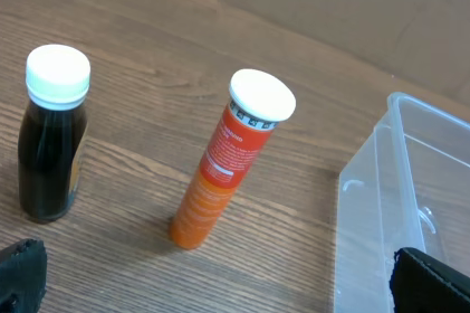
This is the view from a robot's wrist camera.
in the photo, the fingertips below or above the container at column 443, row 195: below
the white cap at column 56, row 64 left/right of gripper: left
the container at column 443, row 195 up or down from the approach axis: down
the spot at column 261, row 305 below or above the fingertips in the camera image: below
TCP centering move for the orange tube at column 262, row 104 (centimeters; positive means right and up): 2, 1
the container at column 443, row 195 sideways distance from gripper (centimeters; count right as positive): 23
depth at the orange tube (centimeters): 17
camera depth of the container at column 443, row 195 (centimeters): 37
